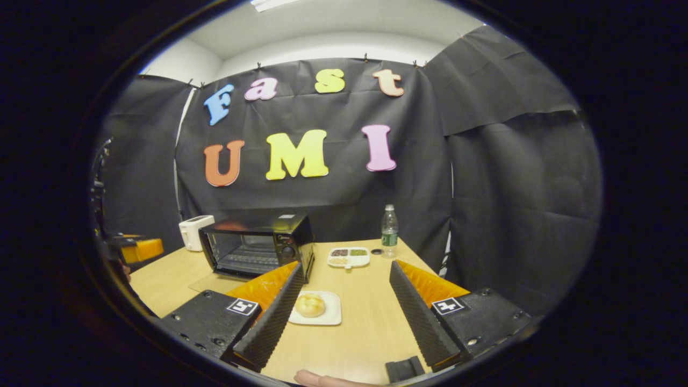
<question>What is the distance between the camera and pixel x=456, y=94?
A: 1195 millimeters B: 215 millimeters C: 381 millimeters D: 675 millimeters</question>
<answer>D</answer>
<question>Going by depth from the camera, is pixel x=348, y=294 the nearer one relative to pixel x=388, y=179?
A: Yes B: No</question>
<answer>A</answer>
<question>Along the viewing direction, how far away is pixel x=236, y=127?
A: 408 millimeters B: 849 millimeters</question>
<answer>B</answer>
